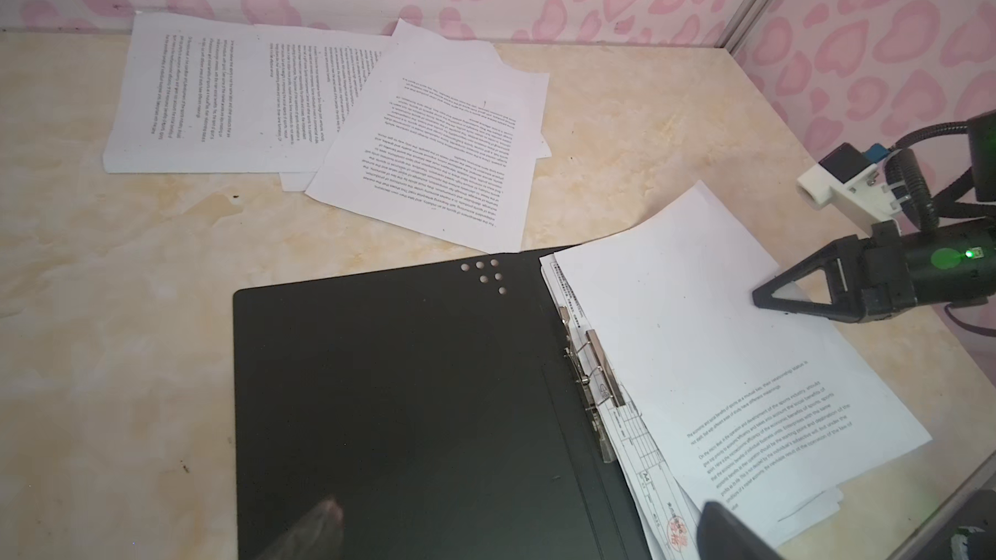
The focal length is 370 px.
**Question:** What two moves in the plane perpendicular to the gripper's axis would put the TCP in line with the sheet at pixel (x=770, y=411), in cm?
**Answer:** right 26.2 centimeters; down 16.8 centimeters

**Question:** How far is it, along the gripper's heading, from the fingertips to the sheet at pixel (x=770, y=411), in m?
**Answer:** 0.231 meters

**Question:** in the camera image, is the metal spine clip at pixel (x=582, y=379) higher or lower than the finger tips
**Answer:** higher

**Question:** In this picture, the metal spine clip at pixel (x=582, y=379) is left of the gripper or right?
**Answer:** right

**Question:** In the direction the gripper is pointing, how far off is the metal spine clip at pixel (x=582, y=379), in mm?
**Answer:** 211 millimeters

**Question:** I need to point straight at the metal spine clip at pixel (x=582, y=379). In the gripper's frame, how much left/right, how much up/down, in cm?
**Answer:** right 6.2 centimeters; down 11.3 centimeters

